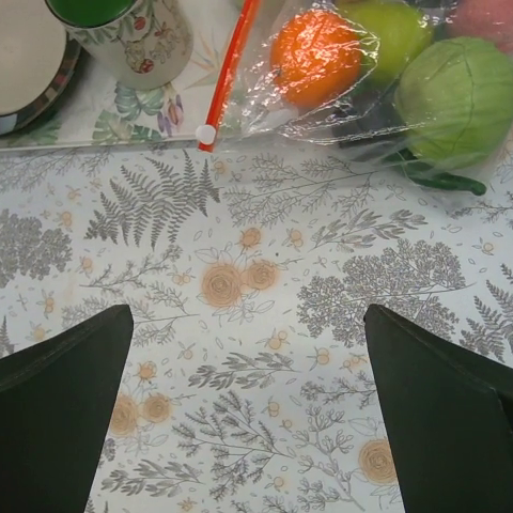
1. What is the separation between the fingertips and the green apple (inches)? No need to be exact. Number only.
12
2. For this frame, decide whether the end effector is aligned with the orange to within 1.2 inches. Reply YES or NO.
NO
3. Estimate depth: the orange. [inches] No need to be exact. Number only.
13
